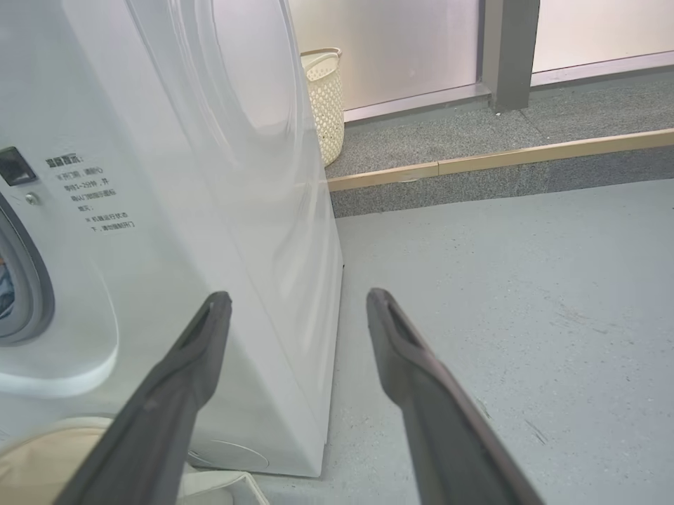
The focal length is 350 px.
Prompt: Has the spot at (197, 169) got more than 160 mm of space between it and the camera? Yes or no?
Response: yes

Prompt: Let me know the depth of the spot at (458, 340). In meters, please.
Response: 0.608

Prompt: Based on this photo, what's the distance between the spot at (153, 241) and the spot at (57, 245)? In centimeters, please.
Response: 10.0

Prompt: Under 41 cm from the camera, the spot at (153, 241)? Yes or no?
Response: yes

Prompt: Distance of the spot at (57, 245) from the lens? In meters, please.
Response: 0.225

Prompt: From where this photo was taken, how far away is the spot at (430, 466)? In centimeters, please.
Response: 6.7

